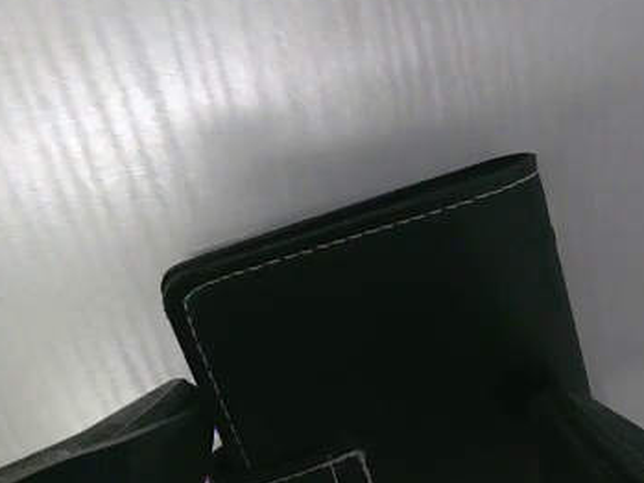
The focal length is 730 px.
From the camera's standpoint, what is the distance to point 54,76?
15.4 cm

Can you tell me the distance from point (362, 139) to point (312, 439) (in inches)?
2.47

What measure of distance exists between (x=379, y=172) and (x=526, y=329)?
0.05 meters

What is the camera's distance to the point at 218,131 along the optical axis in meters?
0.15

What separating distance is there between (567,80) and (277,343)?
0.264 feet

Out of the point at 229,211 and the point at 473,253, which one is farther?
the point at 229,211

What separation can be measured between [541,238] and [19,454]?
13.2cm

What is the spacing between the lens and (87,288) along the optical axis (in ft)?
0.54

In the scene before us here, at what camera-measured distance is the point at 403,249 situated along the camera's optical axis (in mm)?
134

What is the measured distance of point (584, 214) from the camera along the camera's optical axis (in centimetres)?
15.6

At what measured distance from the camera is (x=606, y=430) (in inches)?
4.10

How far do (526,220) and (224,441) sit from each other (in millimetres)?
72

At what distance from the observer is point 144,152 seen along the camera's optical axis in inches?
6.18

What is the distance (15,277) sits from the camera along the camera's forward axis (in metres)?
0.17

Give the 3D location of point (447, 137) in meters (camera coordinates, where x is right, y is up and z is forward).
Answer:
(0.027, 0.022, 0.154)

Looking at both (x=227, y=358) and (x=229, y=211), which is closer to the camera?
(x=227, y=358)

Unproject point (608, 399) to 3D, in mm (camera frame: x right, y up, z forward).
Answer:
(69, -38, 166)

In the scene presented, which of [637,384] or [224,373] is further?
[637,384]

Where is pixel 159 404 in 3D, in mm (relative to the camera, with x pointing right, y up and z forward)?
(-27, -28, 124)

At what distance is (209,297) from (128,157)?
0.04 metres

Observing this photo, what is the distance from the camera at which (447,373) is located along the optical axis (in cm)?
13.9
